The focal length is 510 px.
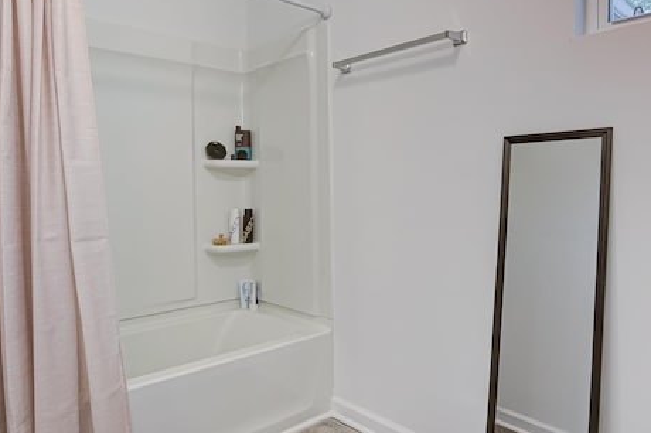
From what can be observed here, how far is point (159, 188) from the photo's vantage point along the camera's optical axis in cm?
277

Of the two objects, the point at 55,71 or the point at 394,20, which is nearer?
the point at 55,71

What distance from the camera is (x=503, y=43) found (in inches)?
68.6

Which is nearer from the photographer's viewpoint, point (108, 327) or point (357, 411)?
point (108, 327)

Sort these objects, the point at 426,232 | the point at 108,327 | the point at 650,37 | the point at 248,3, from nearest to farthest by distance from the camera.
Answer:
the point at 650,37 → the point at 108,327 → the point at 426,232 → the point at 248,3

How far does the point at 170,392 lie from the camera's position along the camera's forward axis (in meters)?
2.01

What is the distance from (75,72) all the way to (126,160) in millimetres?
1081

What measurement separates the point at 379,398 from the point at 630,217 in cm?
135

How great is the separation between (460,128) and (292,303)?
4.50 feet

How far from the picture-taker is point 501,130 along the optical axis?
1755mm

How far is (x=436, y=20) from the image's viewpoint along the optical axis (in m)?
1.97

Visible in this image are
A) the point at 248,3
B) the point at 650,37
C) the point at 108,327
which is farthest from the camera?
the point at 248,3

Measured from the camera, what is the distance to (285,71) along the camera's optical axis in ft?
9.05

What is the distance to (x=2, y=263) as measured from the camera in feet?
5.04

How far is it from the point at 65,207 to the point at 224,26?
1781 millimetres

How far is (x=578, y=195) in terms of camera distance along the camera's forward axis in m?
1.55

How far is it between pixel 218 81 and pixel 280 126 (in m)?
0.50

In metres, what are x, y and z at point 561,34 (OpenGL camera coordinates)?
(0.76, 0.59, -1.57)

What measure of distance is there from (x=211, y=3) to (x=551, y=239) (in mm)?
2327

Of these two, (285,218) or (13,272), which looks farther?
(285,218)

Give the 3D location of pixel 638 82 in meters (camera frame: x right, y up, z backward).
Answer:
(0.90, 0.38, -1.39)

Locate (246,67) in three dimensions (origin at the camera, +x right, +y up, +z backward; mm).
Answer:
(-456, 880, -3034)

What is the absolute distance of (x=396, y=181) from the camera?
2.16m
